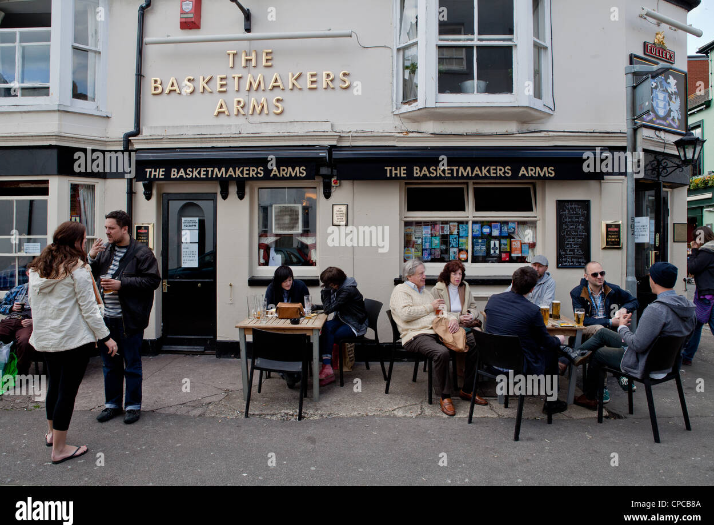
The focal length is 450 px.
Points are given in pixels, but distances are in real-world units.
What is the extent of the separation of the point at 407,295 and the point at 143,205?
4672 millimetres

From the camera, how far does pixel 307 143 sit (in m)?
6.90

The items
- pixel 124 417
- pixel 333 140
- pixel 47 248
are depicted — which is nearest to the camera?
pixel 47 248

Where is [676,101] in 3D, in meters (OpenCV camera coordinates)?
(5.56, -2.79, 7.74)

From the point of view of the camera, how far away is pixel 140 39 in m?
7.21

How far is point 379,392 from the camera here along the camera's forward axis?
546 cm

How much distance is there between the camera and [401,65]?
702 centimetres

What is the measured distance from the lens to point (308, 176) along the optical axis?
264 inches

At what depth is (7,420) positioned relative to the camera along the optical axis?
461cm

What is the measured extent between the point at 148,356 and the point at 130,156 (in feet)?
10.6

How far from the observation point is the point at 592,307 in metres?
5.54

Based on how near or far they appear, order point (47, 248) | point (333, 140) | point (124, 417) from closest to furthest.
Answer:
1. point (47, 248)
2. point (124, 417)
3. point (333, 140)

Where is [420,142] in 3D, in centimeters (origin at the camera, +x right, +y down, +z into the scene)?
(98, -184, 684)

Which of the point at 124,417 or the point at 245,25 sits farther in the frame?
the point at 245,25

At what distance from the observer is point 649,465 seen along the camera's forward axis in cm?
362

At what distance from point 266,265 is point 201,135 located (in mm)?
2282

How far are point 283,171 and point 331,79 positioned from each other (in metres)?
1.68

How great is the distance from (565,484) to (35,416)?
5165 millimetres

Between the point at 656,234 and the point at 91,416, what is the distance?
8.85 m

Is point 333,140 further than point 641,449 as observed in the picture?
Yes

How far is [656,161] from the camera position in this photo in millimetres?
7352

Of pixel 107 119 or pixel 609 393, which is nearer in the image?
pixel 609 393

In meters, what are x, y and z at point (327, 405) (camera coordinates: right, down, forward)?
(-0.34, 1.61, 5.01)
